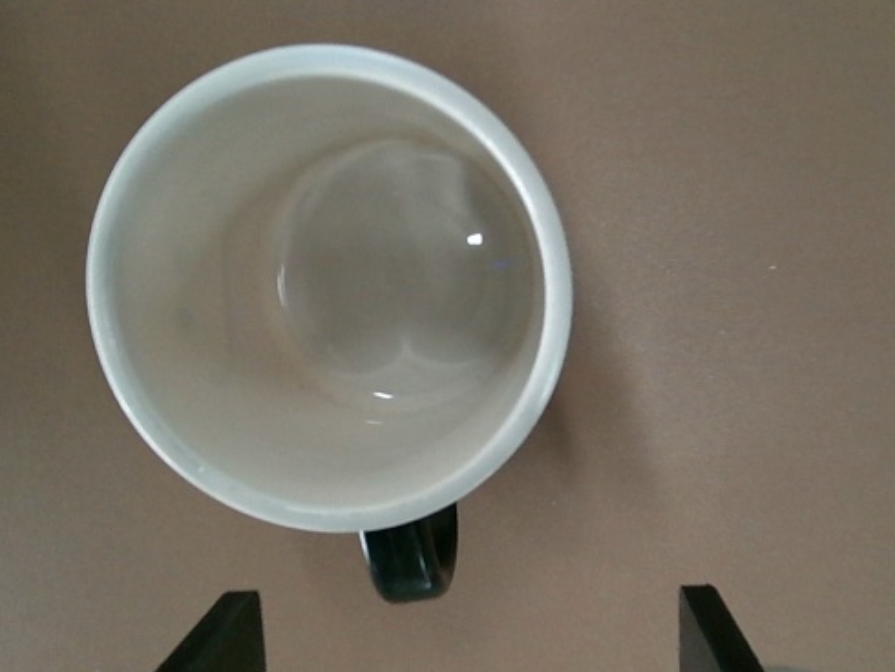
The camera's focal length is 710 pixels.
Fingertips: closer than 6.1 centimetres to the mug at <329, 287>? Reply YES or NO.
=> NO
